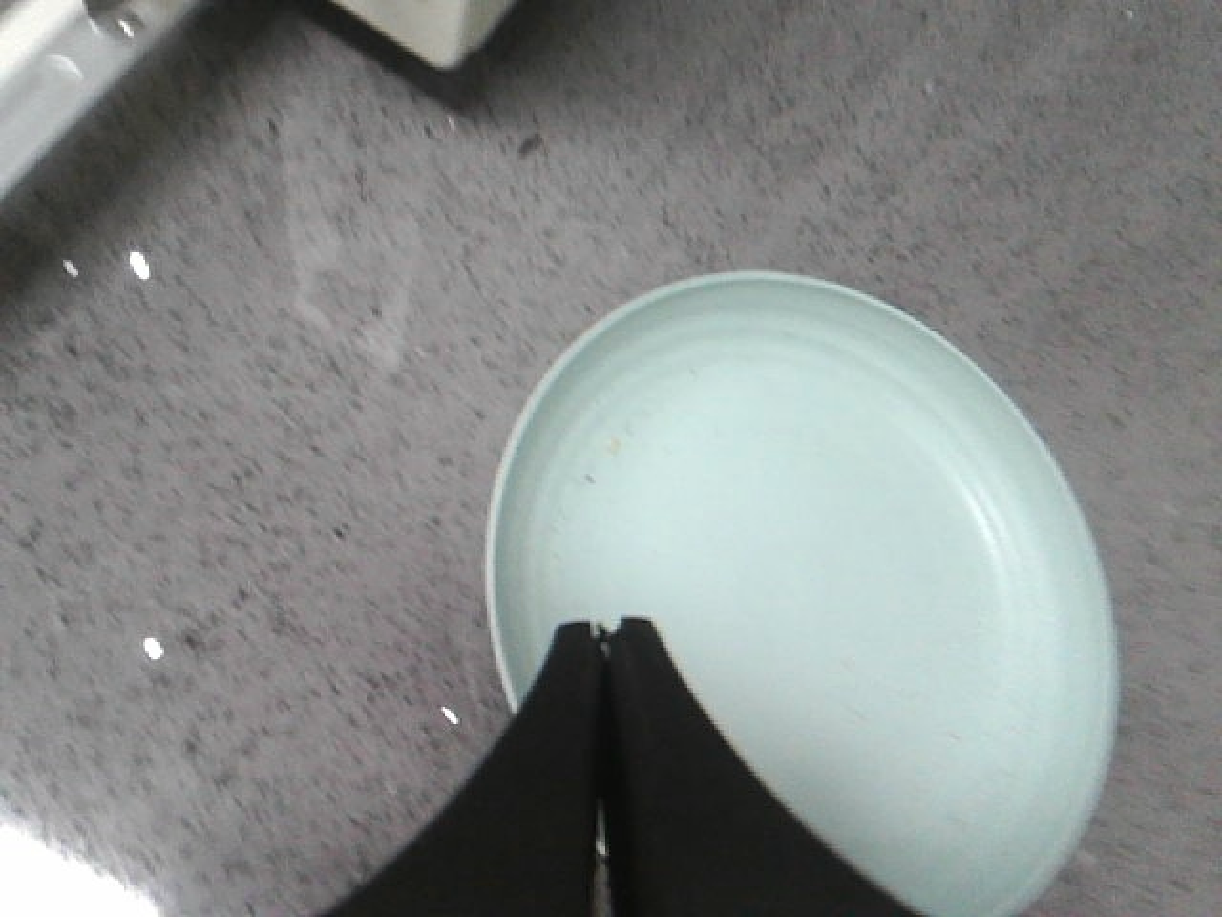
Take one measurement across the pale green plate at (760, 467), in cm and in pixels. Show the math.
True size ≈ 20.6 cm
Opposite edges: (524, 415), (1113, 714)
Apparent size = √((1113 − 524)² + (714 − 415)²) = 661 px
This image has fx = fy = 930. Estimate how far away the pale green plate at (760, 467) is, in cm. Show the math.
Distance = focal length × true size ÷ apparent size = 930 × 20.6 ÷ 661 = 29.0 cm
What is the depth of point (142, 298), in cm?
27.3
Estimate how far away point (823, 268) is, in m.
0.35
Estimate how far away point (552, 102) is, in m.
0.34
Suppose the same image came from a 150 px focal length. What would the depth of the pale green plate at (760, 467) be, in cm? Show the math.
Distance = focal length × true size ÷ apparent size = 150 × 20.6 ÷ 661 = 4.7 cm
